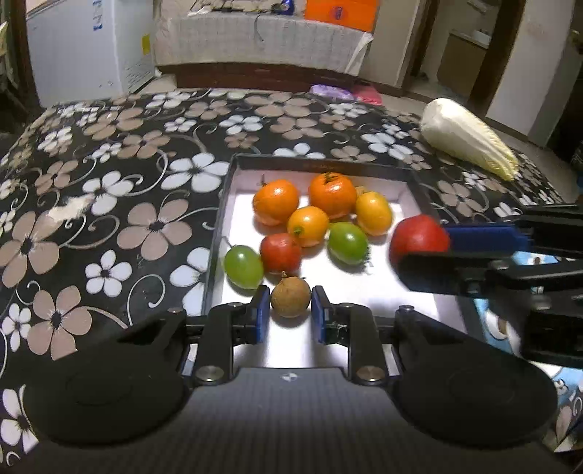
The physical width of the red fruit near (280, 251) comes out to 28 millimetres.
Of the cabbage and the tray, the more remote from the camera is the cabbage.
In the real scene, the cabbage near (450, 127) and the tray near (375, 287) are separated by 293 millimetres, point to point.
